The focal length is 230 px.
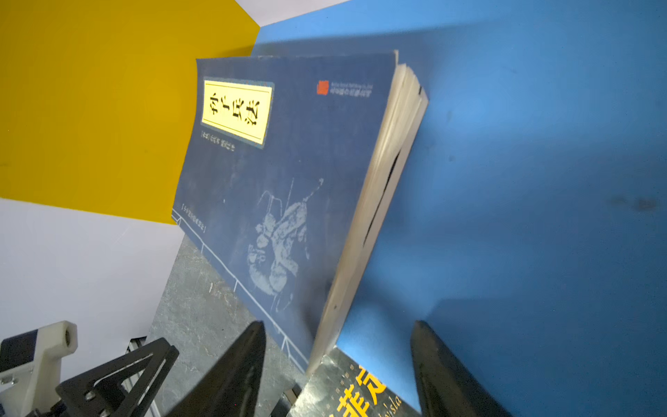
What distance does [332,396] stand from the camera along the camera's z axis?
22.1 centimetres

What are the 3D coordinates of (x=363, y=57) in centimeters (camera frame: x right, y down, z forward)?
(1.1, -5.5, 9.6)

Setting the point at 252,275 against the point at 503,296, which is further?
the point at 252,275

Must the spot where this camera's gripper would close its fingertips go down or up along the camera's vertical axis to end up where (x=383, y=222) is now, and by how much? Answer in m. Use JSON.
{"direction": "up", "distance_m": 0.040}

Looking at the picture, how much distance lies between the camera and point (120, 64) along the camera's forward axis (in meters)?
0.166

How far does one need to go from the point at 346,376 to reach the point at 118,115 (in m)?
0.276

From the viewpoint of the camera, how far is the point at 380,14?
0.149 metres

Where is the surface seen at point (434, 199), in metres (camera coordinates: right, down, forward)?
(0.045, -0.001, 0.107)

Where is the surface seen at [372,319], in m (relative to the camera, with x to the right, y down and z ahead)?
(0.017, 0.053, 0.111)

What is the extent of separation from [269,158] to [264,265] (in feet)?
0.181

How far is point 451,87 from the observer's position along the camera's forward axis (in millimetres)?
114

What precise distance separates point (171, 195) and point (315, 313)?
0.593 feet

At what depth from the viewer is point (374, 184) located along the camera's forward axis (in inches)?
3.79

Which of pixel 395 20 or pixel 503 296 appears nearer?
pixel 503 296

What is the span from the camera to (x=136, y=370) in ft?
0.809

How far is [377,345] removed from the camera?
0.108 meters

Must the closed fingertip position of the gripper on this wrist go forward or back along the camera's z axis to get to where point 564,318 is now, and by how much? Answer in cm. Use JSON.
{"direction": "back", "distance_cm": 1.8}

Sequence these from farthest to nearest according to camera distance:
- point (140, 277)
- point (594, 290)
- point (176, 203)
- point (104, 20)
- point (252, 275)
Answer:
point (140, 277)
point (176, 203)
point (104, 20)
point (252, 275)
point (594, 290)

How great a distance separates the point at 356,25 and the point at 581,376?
0.196 meters

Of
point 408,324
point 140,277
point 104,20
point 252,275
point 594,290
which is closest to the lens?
point 594,290

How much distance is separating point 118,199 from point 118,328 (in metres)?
0.540

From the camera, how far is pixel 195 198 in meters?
0.185

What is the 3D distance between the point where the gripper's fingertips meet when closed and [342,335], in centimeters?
2.7

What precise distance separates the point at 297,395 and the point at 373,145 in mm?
312

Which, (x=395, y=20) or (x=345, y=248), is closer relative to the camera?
(x=345, y=248)

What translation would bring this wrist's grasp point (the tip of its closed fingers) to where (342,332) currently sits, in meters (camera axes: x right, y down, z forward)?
(0.004, 0.012, 0.024)

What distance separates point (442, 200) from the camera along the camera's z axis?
106mm
